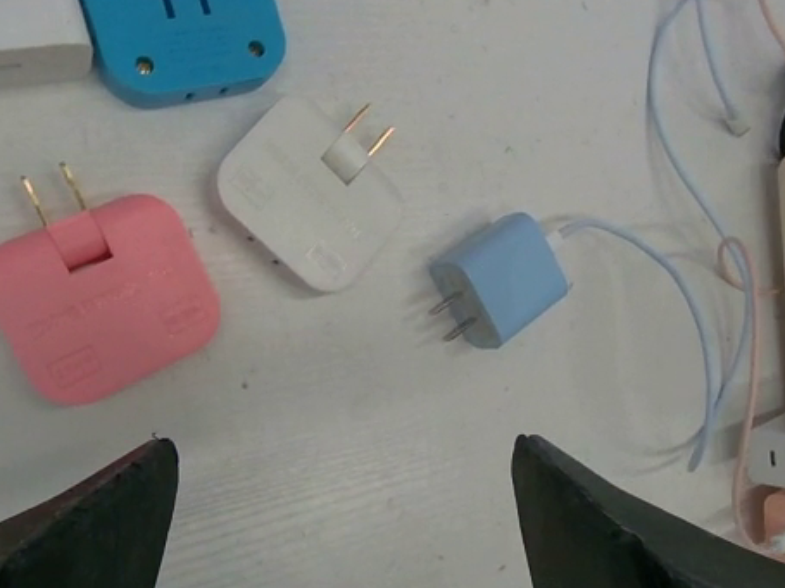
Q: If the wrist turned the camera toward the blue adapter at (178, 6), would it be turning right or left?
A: left
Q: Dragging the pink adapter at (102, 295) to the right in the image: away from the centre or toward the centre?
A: toward the centre
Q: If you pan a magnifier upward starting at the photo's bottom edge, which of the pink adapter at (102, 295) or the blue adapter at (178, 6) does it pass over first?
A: the pink adapter
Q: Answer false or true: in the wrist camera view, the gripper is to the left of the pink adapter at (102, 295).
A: false
